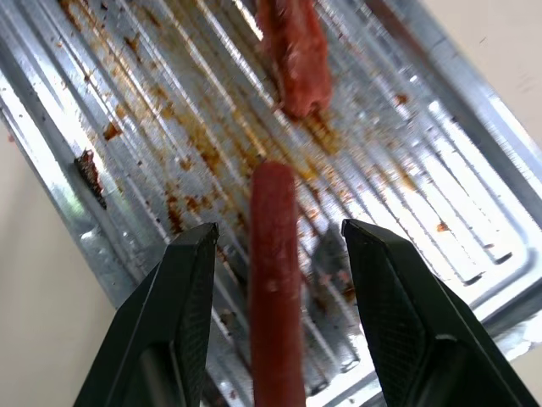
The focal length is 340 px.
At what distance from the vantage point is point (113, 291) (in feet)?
0.36

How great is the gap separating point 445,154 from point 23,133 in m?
0.15

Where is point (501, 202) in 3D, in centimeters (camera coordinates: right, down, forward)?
(8.4, 0.0, 11.7)

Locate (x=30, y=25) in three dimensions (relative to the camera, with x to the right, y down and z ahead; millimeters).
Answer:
(-88, -66, 124)

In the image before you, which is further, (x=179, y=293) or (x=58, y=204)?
(x=58, y=204)

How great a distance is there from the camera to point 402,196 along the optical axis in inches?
4.61

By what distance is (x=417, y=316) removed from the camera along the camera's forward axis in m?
0.06

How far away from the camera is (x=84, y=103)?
4.73 inches

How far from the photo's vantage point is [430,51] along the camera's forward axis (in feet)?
0.41

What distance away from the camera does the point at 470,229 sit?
116mm

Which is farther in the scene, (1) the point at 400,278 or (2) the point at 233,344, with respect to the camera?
(2) the point at 233,344

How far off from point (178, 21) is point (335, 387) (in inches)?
5.52

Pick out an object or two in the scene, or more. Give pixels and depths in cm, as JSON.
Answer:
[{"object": "sausage", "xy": [276, 247], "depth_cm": 10.5}]

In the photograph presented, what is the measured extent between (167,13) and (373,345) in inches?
5.23

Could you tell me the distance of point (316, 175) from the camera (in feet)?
0.38

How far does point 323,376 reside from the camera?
0.348ft

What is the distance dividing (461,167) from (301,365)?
8.8 cm
